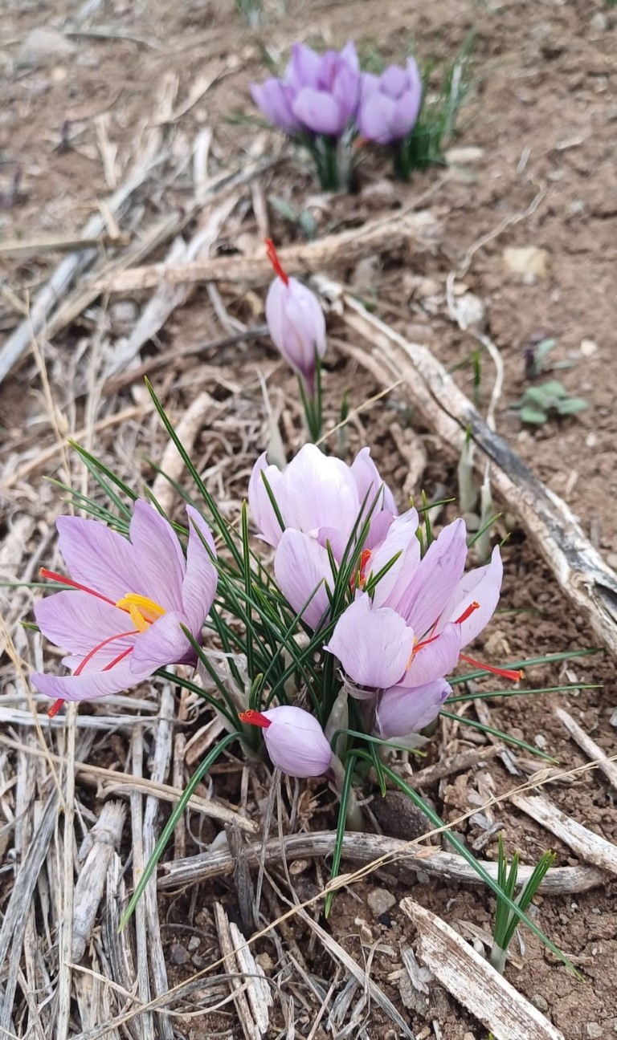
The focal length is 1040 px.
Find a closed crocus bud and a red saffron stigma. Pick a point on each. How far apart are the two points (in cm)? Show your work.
Closed crocus bud: at (295, 322), depth ≈ 37.7 cm
Red saffron stigma: at (72, 583), depth ≈ 25.9 cm
Difference across the image ≈ 10.3 cm
Depth difference = 37.7 − 25.9 = 11.8 cm
Straight-line distance = √(difference across the image² + depth difference²) = √(10.3² + 11.8²) = 15.7 cm
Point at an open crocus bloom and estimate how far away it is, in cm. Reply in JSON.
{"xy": [414, 625], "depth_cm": 26.7}
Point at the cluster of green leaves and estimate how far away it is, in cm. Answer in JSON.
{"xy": [547, 403], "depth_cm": 41.3}
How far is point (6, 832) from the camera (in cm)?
32.1
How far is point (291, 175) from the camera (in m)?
0.564
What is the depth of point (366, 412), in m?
0.444
